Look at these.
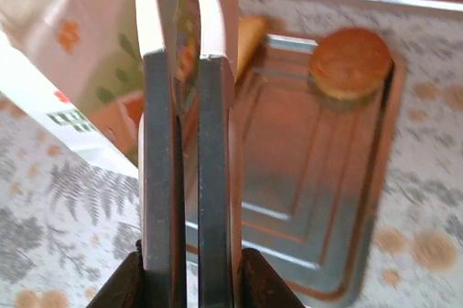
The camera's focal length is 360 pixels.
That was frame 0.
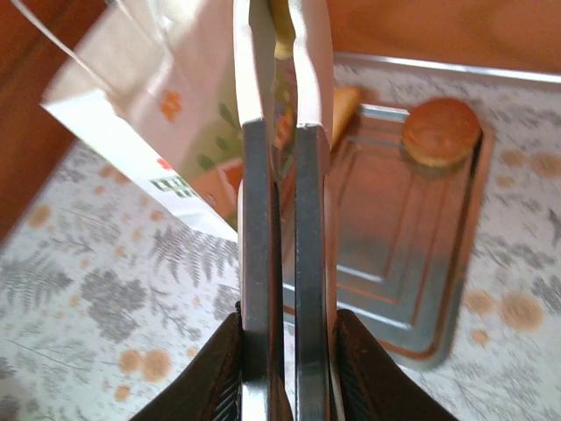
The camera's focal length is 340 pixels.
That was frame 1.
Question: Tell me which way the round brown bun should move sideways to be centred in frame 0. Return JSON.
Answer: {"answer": "left"}

